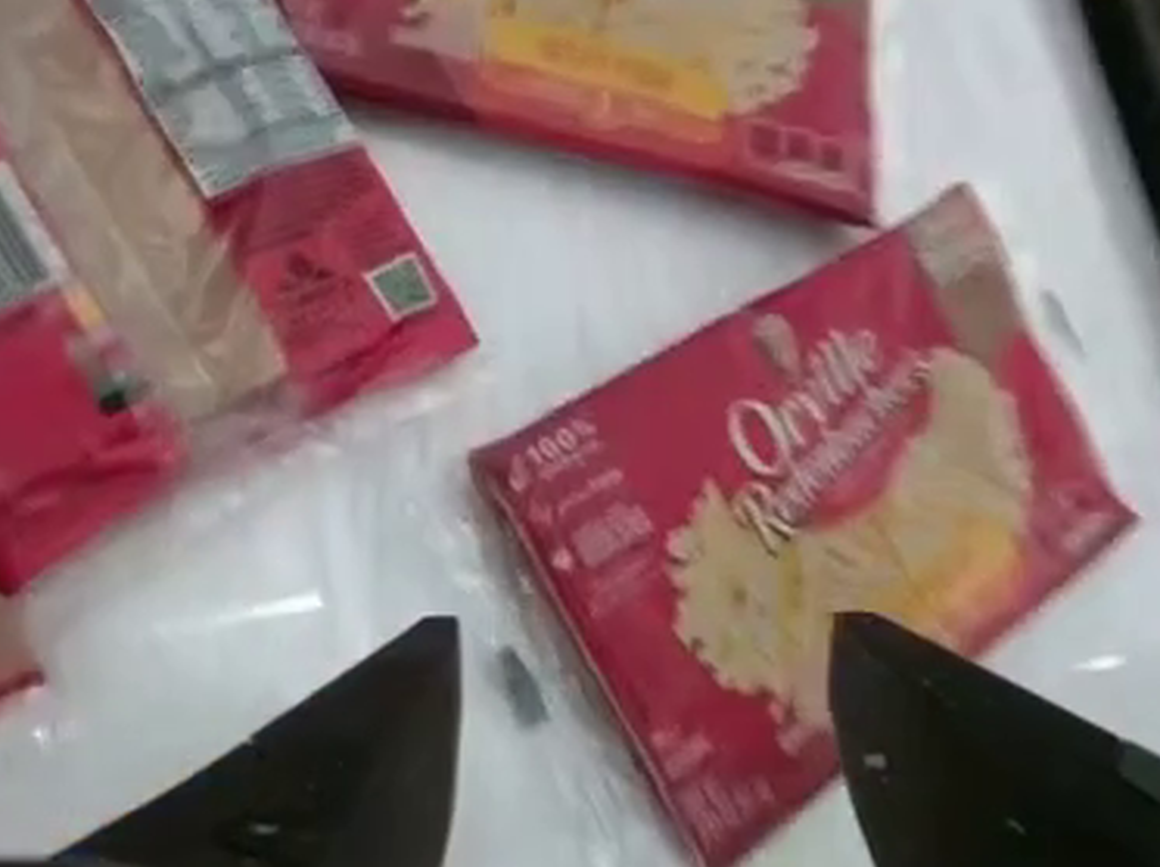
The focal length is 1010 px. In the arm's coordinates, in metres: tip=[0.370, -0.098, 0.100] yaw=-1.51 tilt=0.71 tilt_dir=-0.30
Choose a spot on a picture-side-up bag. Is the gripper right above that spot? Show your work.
Picture-side-up bag: at (822, 523)
Spot straight below the gripper: (458, 712)
Error right in the picture ≈ 0.081 m
Error up in the picture ≈ 0.043 m
Picture right, in the arm's axes = (cos(yaw), sin(yaw)) = (cos(-1.51), sin(-1.51)) = (0.061, -0.998)
Picture up, in the arm's axes = (-sin(yaw), cos(yaw)) = (0.998, 0.061)
Move = error right × picture right + error up × picture up = 0.081 × (0.061, -0.998) + 0.043 × (0.998, 0.061) = (0.048, -0.078) m
Goal = tip + move = (0.370, -0.098) + (0.048, -0.078) = (0.418, -0.176) m
Length of the move = √(0.048² + (-0.078)²) = 0.092 m
Lined up (within 0.02 m)? 0.092 ≥ 0.02, so no
